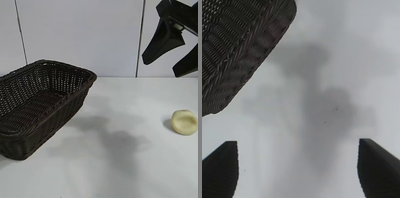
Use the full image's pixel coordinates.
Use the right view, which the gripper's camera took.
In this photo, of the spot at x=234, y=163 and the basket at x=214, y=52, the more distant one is the basket at x=214, y=52.
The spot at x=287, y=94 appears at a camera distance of 34.6 centimeters.
